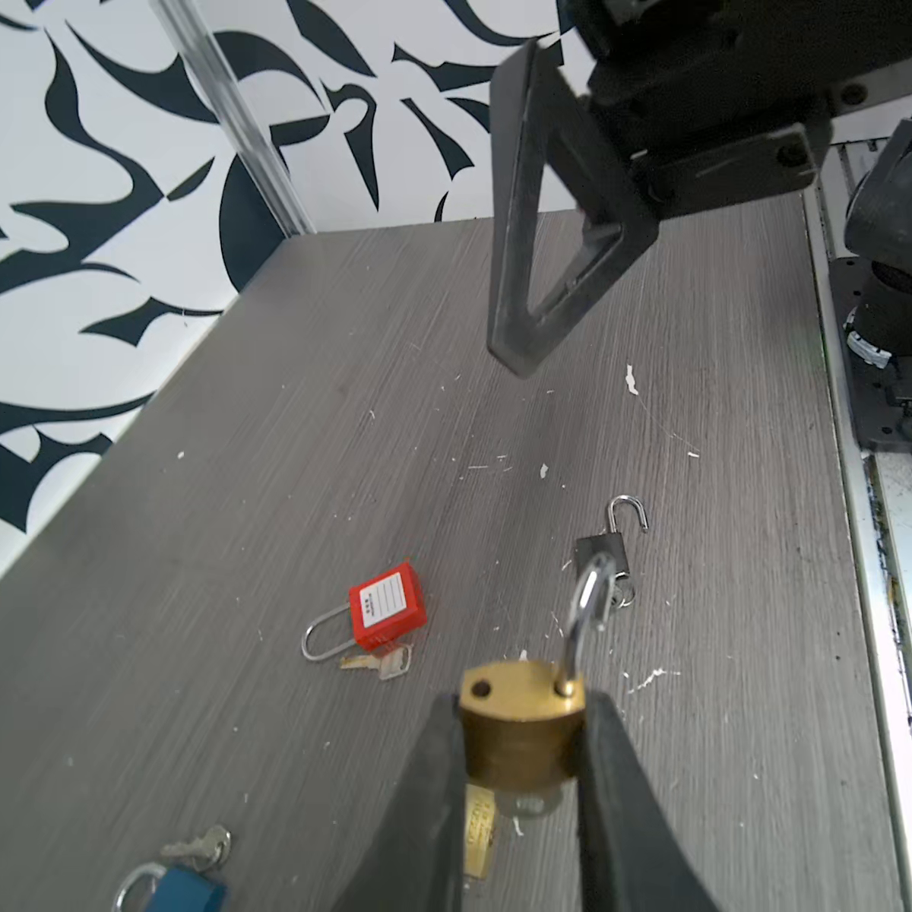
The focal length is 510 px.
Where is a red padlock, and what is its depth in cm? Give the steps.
Location: (386, 603)
Edges: (348, 592), (377, 649)
Size in the image = √((377 − 348)² + (649 − 592)²) = 64 px
True size ≈ 4.1 cm
Depth = focal length × true size / size in the image = 510 × 4.1 / 64 = 32.7 cm
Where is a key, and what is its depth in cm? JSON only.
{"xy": [204, 853], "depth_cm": 29.6}
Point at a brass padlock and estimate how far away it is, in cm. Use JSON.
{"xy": [523, 701], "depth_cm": 8.5}
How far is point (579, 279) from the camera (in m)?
0.150
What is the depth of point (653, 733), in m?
0.283
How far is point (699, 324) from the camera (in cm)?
47.0
